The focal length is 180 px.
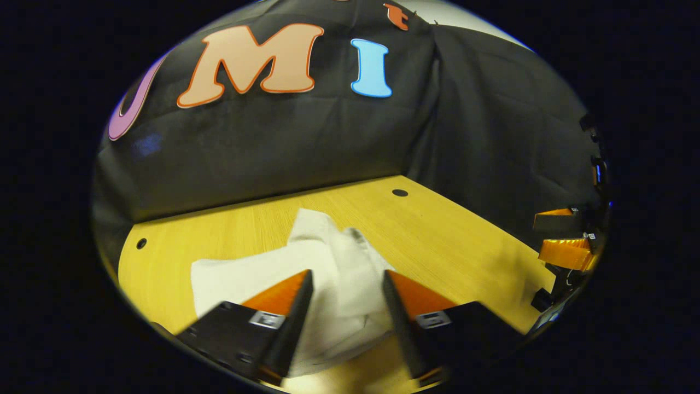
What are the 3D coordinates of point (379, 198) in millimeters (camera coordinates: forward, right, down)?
(526, 93, -4)

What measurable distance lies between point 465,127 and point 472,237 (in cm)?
55.8

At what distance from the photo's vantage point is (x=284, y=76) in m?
0.309

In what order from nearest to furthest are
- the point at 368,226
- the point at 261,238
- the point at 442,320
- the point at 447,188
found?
the point at 442,320, the point at 261,238, the point at 368,226, the point at 447,188

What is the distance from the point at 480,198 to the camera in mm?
704

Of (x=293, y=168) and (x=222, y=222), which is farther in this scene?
(x=293, y=168)

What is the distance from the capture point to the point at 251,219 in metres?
0.390

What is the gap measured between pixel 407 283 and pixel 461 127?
782 mm

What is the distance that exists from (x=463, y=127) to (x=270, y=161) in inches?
30.25

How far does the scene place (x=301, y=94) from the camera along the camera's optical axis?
0.365 metres

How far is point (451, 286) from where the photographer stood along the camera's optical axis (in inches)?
9.46

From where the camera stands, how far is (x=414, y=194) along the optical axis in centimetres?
56.5

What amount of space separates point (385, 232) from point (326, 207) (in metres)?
0.179

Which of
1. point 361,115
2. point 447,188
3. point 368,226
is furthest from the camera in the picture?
point 447,188

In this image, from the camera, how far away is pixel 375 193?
0.560m

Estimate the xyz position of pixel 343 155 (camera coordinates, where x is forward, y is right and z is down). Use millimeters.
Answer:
(534, -17, -161)

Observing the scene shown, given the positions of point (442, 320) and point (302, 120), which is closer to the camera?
point (442, 320)

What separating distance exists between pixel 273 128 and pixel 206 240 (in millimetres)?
350

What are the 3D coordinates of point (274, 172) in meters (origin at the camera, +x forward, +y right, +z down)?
(0.452, -0.209, -0.089)

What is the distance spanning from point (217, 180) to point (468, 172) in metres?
0.971

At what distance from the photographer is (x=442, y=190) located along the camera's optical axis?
740 millimetres

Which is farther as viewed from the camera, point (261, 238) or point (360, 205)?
point (360, 205)

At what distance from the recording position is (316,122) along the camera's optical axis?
1.421 ft
